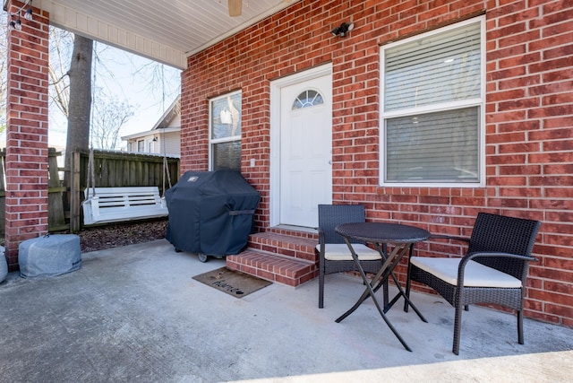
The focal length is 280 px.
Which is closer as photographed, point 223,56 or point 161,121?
point 223,56

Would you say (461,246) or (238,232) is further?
(238,232)

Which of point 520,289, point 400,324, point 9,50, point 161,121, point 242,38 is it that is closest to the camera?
point 520,289

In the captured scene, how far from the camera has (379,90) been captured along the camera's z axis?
2.95 metres

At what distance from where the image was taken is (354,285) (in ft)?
9.37

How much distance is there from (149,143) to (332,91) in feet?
46.7

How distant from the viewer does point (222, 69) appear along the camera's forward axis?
4504mm

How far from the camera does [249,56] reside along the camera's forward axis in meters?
4.12

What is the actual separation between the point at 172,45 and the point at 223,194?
310 centimetres

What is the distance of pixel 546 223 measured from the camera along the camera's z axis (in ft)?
6.90

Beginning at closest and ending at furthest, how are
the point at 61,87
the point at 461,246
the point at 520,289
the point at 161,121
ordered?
1. the point at 520,289
2. the point at 461,246
3. the point at 61,87
4. the point at 161,121

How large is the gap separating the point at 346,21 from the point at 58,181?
5623mm

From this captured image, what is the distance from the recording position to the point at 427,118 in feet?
9.05

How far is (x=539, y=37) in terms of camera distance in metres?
2.12

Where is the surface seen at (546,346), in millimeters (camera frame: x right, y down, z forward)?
(1677, 999, 1795)

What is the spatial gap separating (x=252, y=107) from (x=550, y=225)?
351cm

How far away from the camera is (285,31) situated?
367 centimetres

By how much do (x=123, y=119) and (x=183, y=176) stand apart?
13999mm

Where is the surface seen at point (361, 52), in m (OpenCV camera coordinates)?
(0.81, -1.50, 3.01)

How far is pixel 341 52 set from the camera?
3.15m

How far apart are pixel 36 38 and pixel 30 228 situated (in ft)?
7.38

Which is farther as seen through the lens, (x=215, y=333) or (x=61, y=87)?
(x=61, y=87)

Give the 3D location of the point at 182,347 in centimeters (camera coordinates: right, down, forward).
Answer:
(-66, 99, 177)
